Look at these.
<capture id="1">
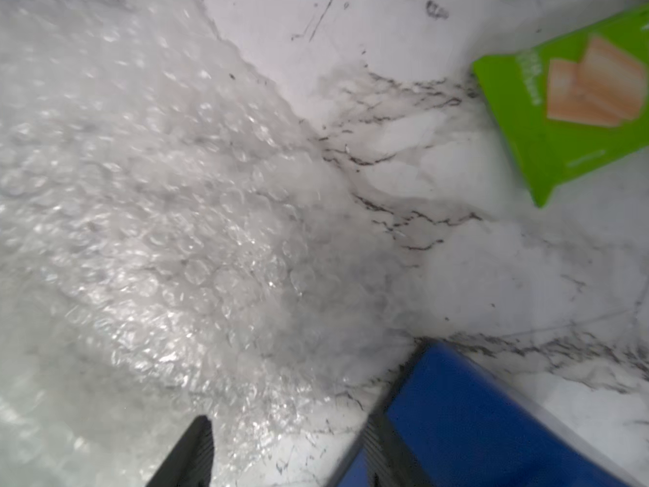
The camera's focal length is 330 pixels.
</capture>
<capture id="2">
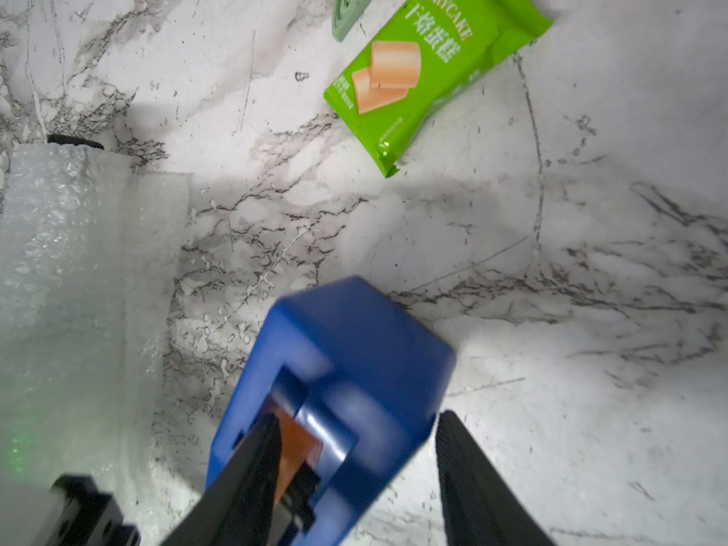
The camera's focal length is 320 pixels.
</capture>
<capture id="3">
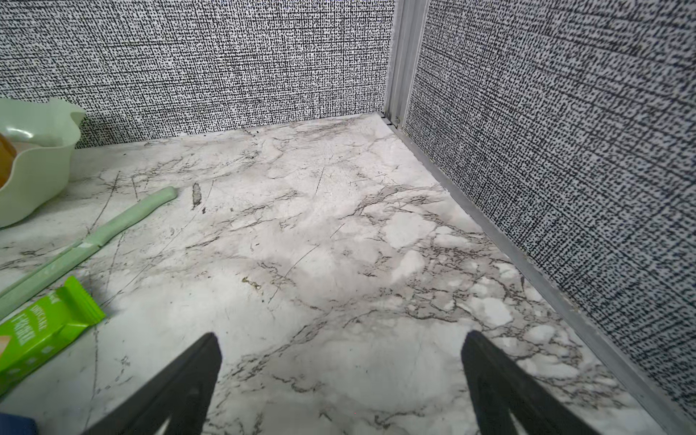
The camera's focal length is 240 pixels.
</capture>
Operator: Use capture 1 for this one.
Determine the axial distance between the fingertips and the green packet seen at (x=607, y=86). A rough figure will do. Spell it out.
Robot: Six centimetres.
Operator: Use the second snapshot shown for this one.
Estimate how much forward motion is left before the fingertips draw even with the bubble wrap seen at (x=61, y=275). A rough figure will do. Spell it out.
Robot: Twelve centimetres.
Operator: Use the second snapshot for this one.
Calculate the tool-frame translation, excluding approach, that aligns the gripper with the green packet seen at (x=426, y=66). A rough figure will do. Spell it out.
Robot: Right: three centimetres / up: nine centimetres.
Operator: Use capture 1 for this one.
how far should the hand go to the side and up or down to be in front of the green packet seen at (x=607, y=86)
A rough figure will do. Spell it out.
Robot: Right: eleven centimetres / up: nine centimetres.
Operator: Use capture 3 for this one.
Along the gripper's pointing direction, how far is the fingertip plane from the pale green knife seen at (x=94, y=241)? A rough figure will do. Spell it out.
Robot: Thirteen centimetres.
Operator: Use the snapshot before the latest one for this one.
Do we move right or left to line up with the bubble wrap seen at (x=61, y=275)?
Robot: Left.
